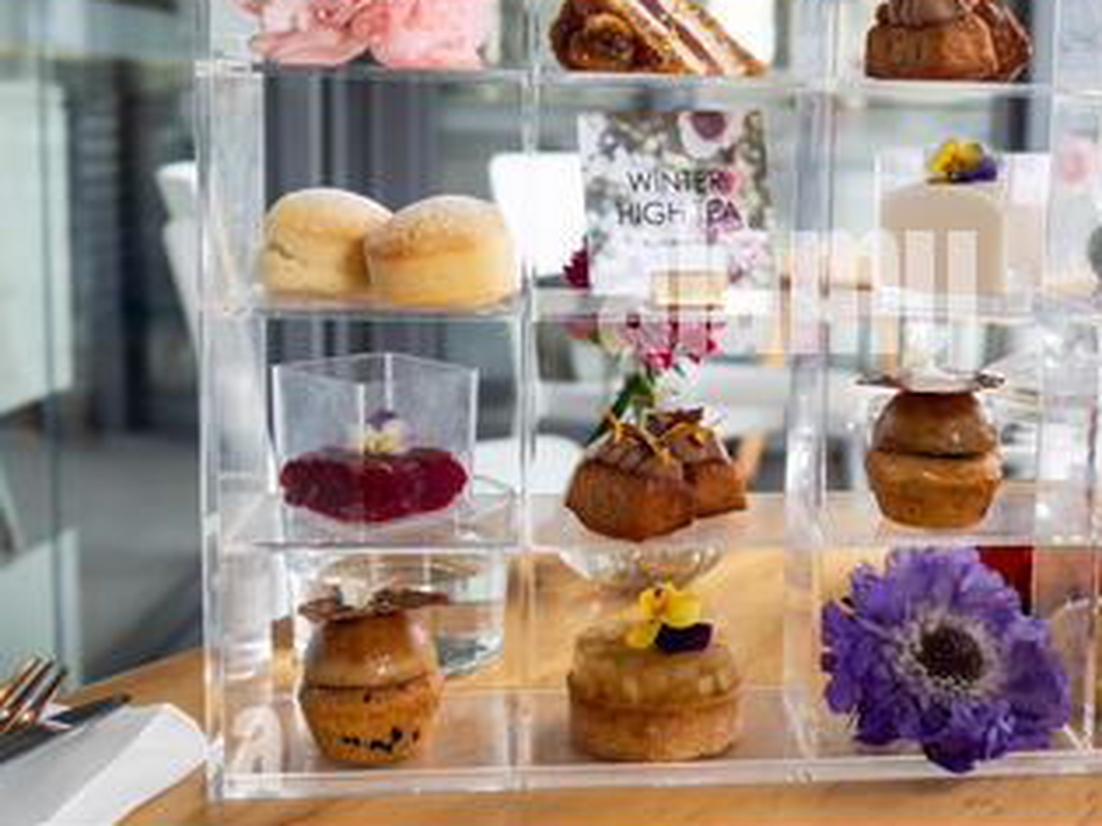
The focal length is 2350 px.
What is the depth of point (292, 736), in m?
0.85
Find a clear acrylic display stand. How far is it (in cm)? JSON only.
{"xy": [813, 302], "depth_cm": 84.6}
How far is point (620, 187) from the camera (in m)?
0.84
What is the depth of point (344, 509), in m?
0.84
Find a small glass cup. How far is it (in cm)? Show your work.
Location: (372, 428)
Edge pixels: (274, 435), (474, 421)
Apparent span = √((474 - 274)² + (435 - 421)²) = 200 px
Real span ≈ 7.1 cm
Depth = focal length × real span / apparent span = 2350 × 7.1 / 200 = 83.4 cm
